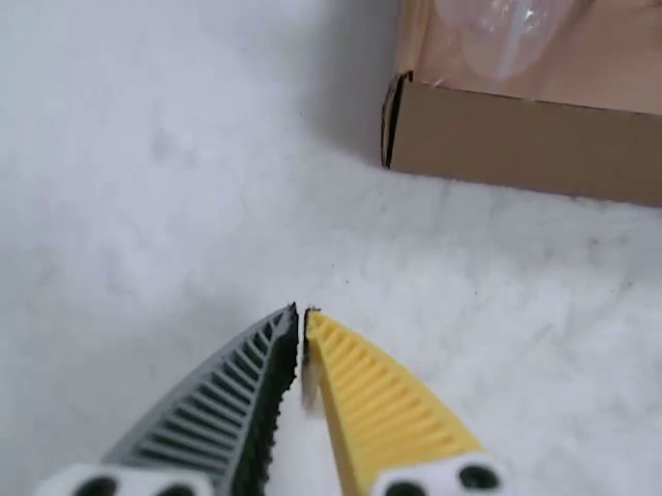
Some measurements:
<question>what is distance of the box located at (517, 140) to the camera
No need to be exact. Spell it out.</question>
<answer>sixteen centimetres</answer>
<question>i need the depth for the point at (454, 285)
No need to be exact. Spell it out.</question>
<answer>seventeen centimetres</answer>
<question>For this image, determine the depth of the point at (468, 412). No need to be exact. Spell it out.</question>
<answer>fifteen centimetres</answer>
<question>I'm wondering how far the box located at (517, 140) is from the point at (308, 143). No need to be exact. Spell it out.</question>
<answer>eight centimetres</answer>
